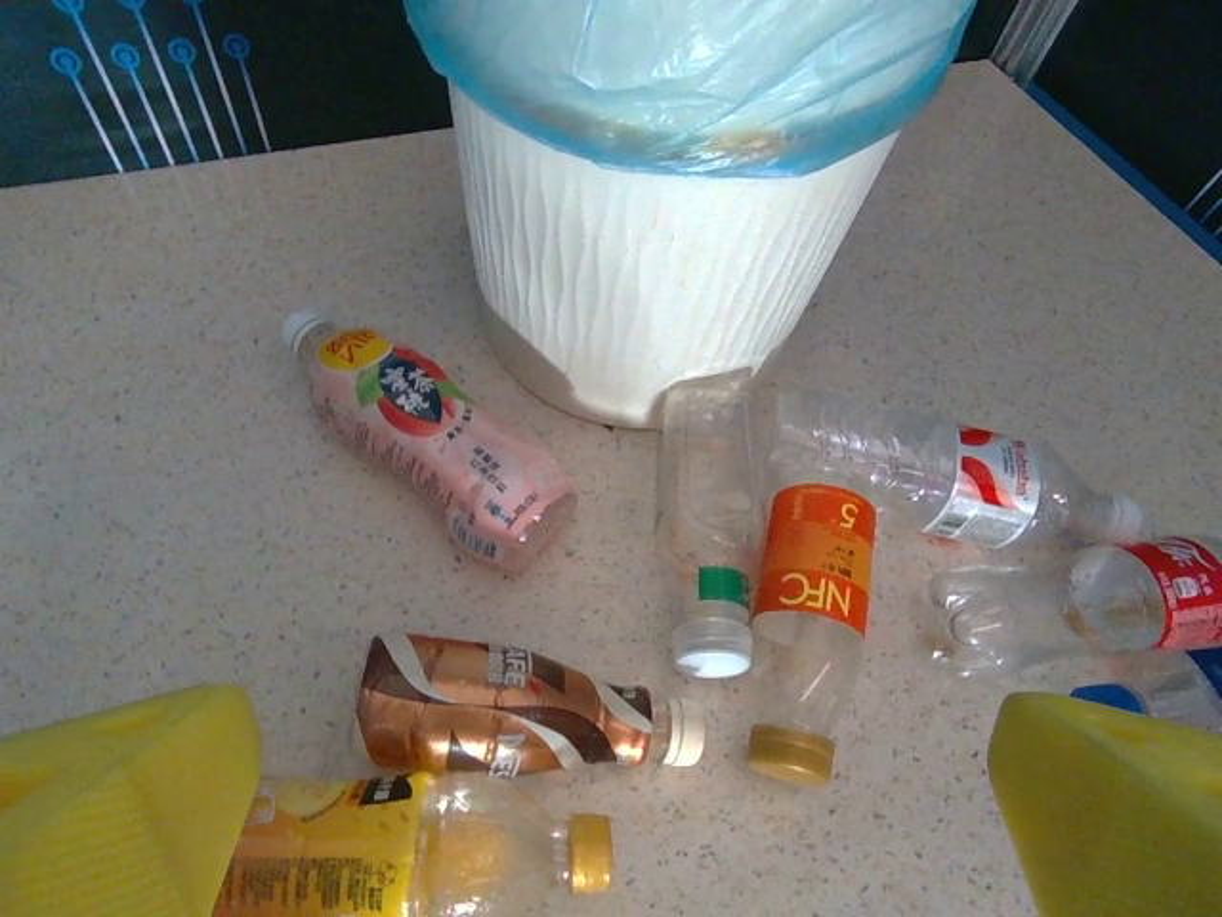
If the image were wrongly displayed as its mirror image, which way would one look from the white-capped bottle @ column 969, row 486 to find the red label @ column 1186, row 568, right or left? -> left
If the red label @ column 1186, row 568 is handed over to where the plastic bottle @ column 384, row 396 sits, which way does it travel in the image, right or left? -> left
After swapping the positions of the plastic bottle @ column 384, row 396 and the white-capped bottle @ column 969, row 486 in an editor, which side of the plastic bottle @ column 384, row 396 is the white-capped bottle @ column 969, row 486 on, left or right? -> left
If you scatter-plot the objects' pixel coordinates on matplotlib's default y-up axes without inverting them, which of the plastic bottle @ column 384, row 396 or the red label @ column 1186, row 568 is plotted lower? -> the plastic bottle
